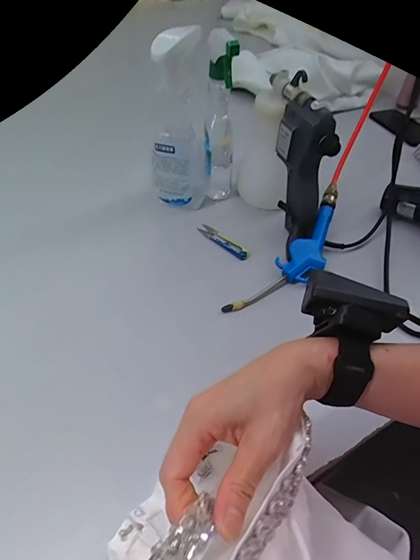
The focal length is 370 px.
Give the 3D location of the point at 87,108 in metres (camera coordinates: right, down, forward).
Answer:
(-0.230, -0.322, 0.689)

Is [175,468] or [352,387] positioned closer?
[175,468]

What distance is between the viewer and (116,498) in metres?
0.802

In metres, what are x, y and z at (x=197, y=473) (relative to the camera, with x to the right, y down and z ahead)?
(-0.011, 0.170, 0.322)

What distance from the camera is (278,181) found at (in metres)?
0.577

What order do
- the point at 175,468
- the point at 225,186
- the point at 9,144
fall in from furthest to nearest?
the point at 9,144, the point at 225,186, the point at 175,468

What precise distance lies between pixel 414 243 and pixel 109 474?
2.598 ft

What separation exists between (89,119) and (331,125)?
46.5 centimetres

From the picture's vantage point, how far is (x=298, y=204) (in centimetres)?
54.9

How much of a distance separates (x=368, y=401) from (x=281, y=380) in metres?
0.087

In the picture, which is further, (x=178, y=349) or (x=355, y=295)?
(x=178, y=349)

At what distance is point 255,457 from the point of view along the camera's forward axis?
0.724 feet

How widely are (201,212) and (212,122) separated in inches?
6.10

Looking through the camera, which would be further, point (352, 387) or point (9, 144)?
point (9, 144)

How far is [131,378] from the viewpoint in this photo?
33.54 inches

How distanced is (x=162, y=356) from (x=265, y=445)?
62.4 cm

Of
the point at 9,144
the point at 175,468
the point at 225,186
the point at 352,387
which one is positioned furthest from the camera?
the point at 9,144

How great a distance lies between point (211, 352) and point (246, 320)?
0.124m

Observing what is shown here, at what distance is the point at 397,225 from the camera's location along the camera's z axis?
0.652 metres

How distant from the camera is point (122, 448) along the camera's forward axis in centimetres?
82.5

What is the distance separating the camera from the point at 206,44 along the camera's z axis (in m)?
0.507

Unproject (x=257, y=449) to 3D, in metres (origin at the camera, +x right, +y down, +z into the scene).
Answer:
(0.029, 0.102, 0.222)

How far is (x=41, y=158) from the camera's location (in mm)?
772
